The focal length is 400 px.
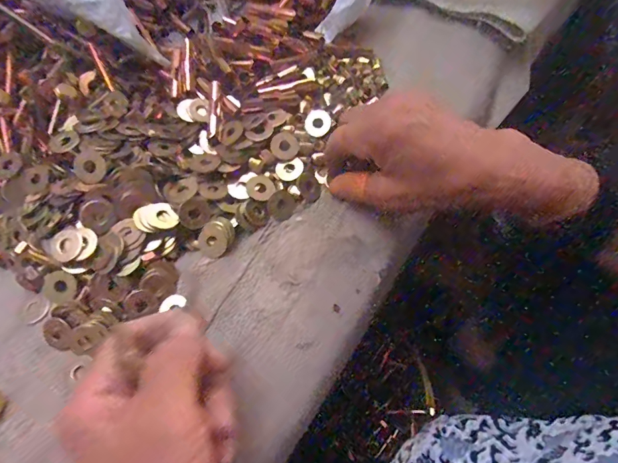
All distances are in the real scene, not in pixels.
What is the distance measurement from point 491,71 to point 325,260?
231 millimetres

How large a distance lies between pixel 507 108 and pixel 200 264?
0.980ft

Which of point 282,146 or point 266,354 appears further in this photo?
point 282,146

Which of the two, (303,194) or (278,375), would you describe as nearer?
(278,375)

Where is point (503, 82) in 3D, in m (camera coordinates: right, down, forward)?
(0.172, -0.131, 0.351)

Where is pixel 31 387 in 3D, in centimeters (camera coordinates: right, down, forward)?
(-16.7, 9.4, 24.0)

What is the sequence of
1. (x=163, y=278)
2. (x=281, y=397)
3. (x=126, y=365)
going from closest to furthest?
(x=126, y=365)
(x=281, y=397)
(x=163, y=278)

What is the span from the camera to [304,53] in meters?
0.336

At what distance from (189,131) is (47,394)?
0.646 feet

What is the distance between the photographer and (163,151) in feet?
0.934

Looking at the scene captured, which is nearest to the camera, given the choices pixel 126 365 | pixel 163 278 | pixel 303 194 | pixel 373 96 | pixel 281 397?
pixel 126 365

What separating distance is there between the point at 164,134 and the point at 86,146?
53 millimetres

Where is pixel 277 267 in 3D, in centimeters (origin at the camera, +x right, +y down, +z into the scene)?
(-2.2, 2.5, 27.5)

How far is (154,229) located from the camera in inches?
10.18

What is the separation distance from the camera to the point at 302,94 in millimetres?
324

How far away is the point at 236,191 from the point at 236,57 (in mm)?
114

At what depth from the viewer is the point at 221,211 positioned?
27.6 centimetres

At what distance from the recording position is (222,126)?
11.80 inches

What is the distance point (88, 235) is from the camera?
9.89 inches

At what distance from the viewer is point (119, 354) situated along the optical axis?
0.582ft

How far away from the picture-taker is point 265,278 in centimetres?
27.0

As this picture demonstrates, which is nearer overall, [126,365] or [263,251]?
[126,365]
